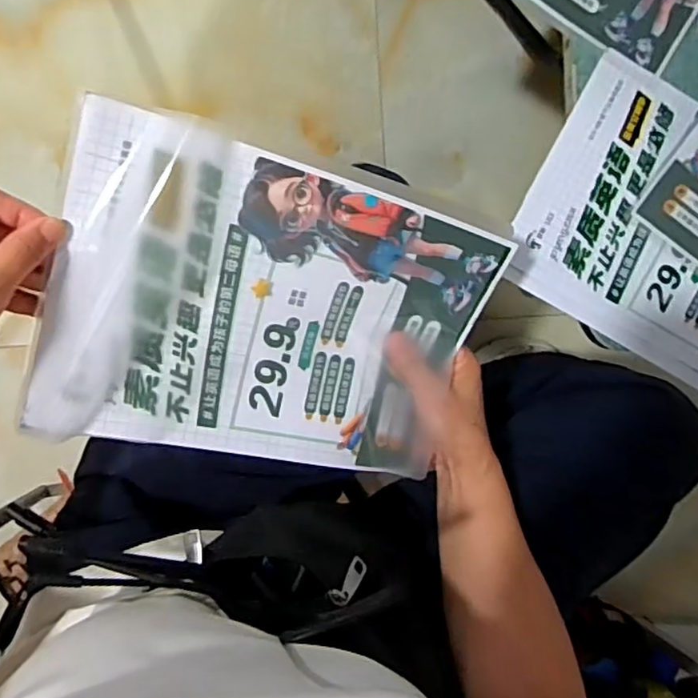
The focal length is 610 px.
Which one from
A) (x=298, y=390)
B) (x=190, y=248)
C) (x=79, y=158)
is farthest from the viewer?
(x=298, y=390)

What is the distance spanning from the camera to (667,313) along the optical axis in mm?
567

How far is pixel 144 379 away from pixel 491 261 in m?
0.258

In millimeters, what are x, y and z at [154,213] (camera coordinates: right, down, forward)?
(-121, -84, 378)

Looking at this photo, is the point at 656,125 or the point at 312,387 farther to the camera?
the point at 656,125

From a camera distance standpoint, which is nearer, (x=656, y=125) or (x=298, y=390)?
(x=298, y=390)

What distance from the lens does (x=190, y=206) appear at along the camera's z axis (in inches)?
15.14

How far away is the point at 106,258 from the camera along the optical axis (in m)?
0.377

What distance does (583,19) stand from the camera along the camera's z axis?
0.543m

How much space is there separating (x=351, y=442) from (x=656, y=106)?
0.411m

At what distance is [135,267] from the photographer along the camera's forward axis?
1.269ft

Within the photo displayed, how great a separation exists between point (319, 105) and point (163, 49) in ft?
0.833

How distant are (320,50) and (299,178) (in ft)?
2.162

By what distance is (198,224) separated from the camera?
39.1 cm

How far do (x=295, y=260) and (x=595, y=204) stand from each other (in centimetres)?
29.7

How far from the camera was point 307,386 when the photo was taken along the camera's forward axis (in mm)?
458

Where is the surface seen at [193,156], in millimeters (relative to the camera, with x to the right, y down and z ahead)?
(-95, -118, 371)

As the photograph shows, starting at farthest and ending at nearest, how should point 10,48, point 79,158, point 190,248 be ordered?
point 10,48 > point 190,248 > point 79,158

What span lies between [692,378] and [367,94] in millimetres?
644

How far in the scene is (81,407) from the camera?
0.396 metres

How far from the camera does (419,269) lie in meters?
0.449

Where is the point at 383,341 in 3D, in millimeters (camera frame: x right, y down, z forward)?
(27, -6, 471)

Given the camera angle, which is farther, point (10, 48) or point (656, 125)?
point (10, 48)
